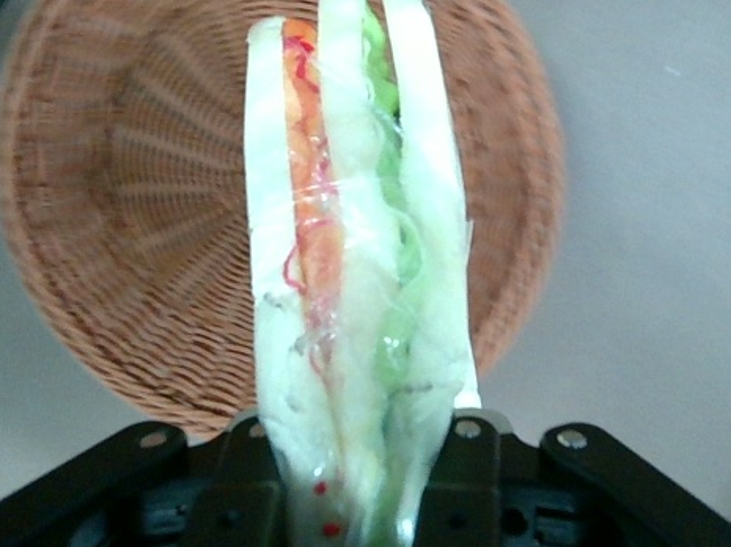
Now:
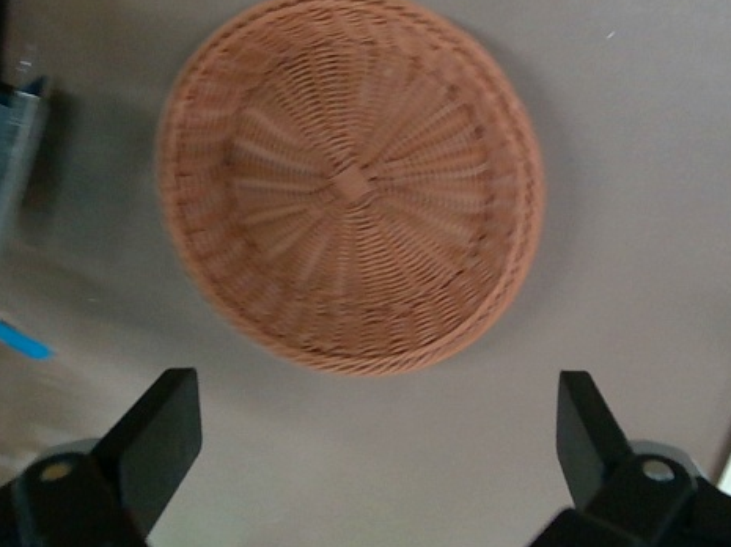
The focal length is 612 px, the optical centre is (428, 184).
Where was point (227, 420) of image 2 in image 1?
[11, 460]
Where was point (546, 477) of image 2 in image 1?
out of view
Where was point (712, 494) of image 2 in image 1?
on the gripper
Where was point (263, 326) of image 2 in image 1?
[103, 343]
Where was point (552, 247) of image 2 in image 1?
[525, 321]
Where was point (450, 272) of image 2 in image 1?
hidden
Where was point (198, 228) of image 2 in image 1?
[44, 182]
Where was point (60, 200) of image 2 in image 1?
out of view
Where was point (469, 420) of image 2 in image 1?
hidden
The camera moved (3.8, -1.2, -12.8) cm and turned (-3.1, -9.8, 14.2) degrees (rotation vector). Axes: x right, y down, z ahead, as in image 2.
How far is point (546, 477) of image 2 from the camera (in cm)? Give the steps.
Match in image 1: out of view, so can't triangulate
Depth ≈ 53.8 cm
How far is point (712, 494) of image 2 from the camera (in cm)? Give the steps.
Match in image 1: it moves with the camera, so can't triangulate
Depth ≈ 10.6 cm
